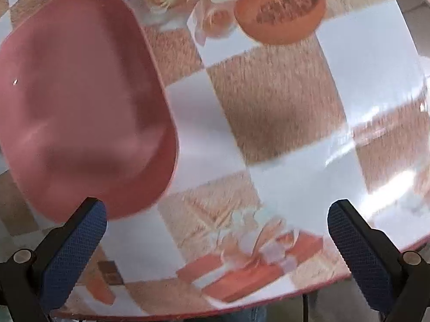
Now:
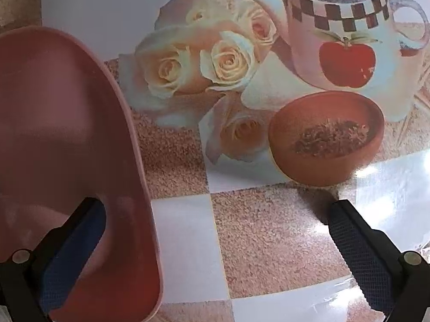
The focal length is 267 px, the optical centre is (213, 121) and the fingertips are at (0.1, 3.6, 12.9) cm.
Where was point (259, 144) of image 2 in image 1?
[230, 24]
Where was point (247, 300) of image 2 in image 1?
[262, 166]
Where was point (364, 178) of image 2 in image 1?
[322, 32]
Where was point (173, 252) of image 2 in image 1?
[189, 129]
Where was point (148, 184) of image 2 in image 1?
[161, 74]
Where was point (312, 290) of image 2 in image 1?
[318, 148]
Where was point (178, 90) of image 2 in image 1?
[169, 6]
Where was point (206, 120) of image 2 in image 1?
[191, 19]
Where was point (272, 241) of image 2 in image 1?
[264, 99]
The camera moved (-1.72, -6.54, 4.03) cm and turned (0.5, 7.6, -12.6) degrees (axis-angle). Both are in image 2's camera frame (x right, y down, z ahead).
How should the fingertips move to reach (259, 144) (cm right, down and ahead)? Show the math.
Same point in image 1: (230, 24)
Lens distortion: small
Without the rotation = (230, 24) rotated by (-0.5, -7.6, 12.6) degrees = (215, 29)
Disparity in y = 29 - 144 = -115 px
Pixels from centre = 29 - 121 = -92 px
Depth = (focal length * move down - pixels from centre * move ahead) / disparity = (267 * (-6.54) - (-92) * 4.03) / (-115) = (-1746.18 - (-370.76)) / (-115) = -1375.42 / (-115) = 12.0 cm
Right of the camera = (x - centre x) * depth / focal length = (259 - 213) * 12.0 / 267 = 2.1 cm
Down from the camera = (y - centre y) * depth / focal length = (144 - 121) * 12.0 / 267 = 1.0 cm
From the fingertips = (right, down, depth) - fingertips = (2.1, 1.0, 12.0) - (0.1, 3.6, 12.9) = (2.0, -2.6, -0.9) cm
Between the fingers? no
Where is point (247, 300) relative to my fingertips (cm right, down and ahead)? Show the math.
Same point in image 1: (262, 166)
Lens distortion: too large to triangulate
Depth: about 12.1 cm
Right of the camera: about 1.9 cm
Down from the camera: about 9.8 cm
From the fingertips = (right, down, depth) - fingertips = (1.9, 9.8, 12.1) - (0.1, 3.6, 12.9) = (1.8, 6.2, -0.8) cm
Between the fingers? no
